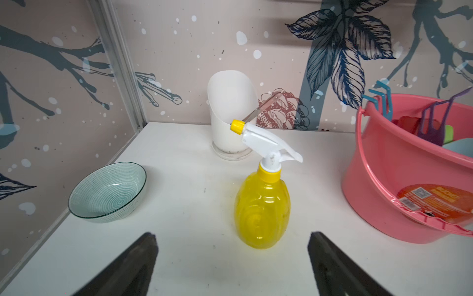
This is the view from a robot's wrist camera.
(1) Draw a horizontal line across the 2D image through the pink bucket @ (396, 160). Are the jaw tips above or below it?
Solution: below
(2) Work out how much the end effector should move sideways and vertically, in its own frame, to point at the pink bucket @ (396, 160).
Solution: right 223 mm, then down 33 mm
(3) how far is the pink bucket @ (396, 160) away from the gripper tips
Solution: 260 mm
